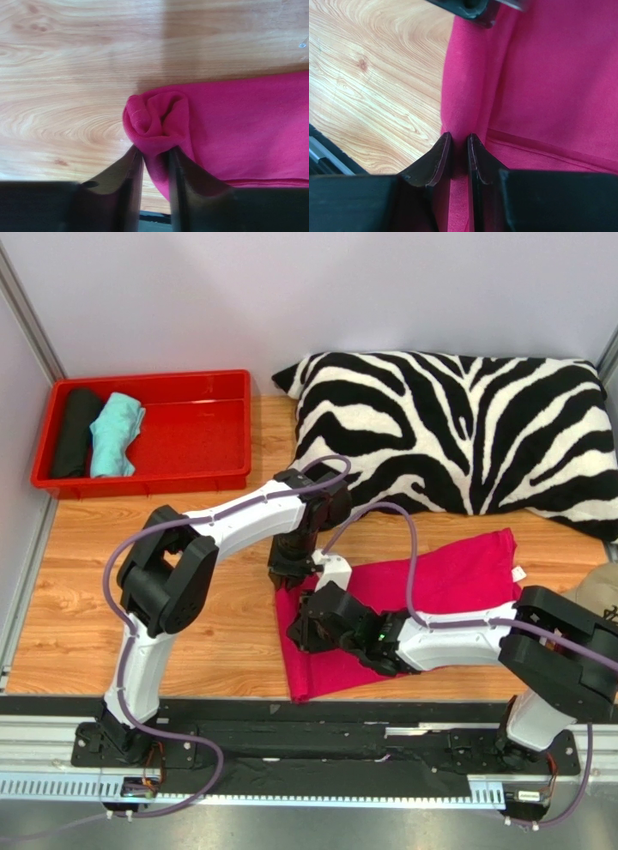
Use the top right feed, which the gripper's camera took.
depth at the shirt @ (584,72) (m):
0.127
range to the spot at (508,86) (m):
0.149
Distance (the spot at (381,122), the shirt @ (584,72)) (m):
0.191
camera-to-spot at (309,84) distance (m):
0.285
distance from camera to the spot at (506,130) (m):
0.154
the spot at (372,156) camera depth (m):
0.235
